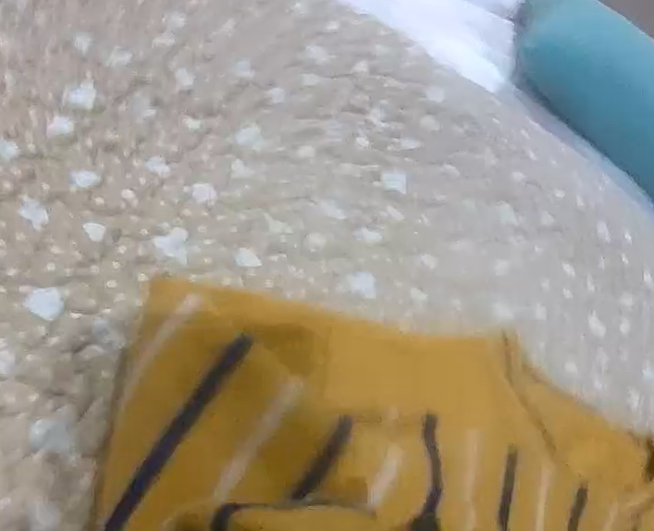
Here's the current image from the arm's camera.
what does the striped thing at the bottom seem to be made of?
soft fabric
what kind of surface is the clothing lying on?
a beige spotted bedspread or blanket
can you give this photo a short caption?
a mustard-yellow garment with dark and pale stripes lies on a beige cover with white spots.
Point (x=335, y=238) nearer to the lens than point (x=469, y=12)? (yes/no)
yes
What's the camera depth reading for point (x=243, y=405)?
About 16.3 centimetres from the camera.
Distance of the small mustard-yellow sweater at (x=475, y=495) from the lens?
20.0 centimetres from the camera.
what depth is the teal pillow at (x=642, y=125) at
Its depth is about 56.3 centimetres.
